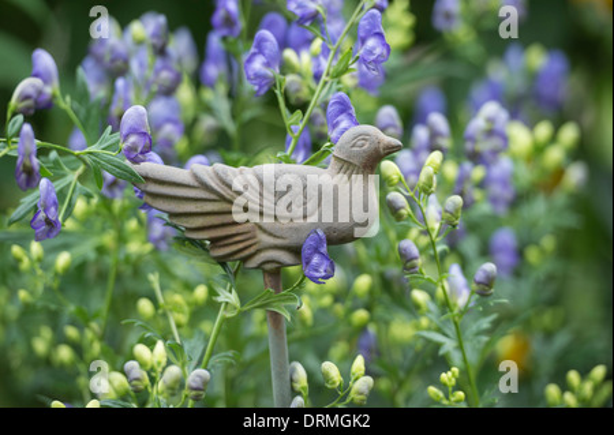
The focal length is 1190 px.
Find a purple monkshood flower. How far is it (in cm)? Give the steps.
Location: (27, 160)
Endpoints: (26, 123), (26, 190)
Span in the image = 190 - 123 = 67 px
Physical span ≈ 3.5 cm
Depth = focal length · physical span / span in the image = 1190 · 3.5 / 67 = 62.2 cm
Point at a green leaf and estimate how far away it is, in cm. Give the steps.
Location: (115, 167)
Endpoints: (88, 153), (143, 182)
Span in the image = √((143 - 88)² + (182 - 153)²) = 62 px
Physical span ≈ 3.3 cm
Depth = focal length · physical span / span in the image = 1190 · 3.3 / 62 = 63.3 cm
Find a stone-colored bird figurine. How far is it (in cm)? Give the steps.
Location: (270, 199)
Endpoints: (150, 205), (374, 186)
Span in the image = √((374 - 150)² + (205 - 186)²) = 225 px
Physical span ≈ 11.9 cm
Depth = focal length · physical span / span in the image = 1190 · 11.9 / 225 = 62.9 cm
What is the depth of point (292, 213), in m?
0.633
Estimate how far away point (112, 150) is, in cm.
66.8
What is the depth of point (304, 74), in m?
0.756
